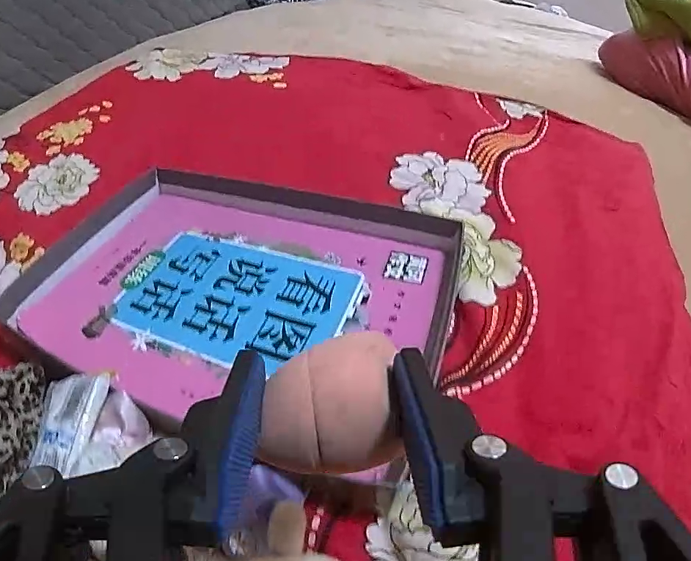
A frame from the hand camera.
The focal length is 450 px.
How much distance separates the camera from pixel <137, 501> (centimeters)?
Maybe 6.3 cm.
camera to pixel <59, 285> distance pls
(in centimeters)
The camera is 31.4 cm from pixel <59, 285>.
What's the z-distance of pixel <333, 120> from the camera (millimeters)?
515 mm, roughly.
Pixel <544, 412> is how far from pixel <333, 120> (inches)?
approx 15.8 in
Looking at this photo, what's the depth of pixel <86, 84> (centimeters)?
It's 64.7 cm away.
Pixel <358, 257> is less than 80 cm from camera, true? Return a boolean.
true
